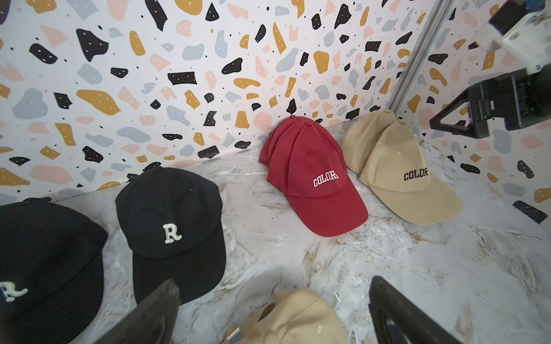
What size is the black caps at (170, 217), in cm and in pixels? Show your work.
Real span ≈ 22.2 cm
Edge pixels: (160, 167), (189, 301)
Apparent span = √((189 - 160)² + (301 - 167)²) = 137 px
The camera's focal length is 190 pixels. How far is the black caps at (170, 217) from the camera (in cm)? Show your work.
Depth = focal length · real span / apparent span = 190 · 22.2 / 137 = 30.8 cm
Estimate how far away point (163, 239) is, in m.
0.331
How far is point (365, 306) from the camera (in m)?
0.320
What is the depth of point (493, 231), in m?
0.407
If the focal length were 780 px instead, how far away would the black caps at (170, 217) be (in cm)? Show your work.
Depth = focal length · real span / apparent span = 780 · 22.2 / 137 = 126.4 cm
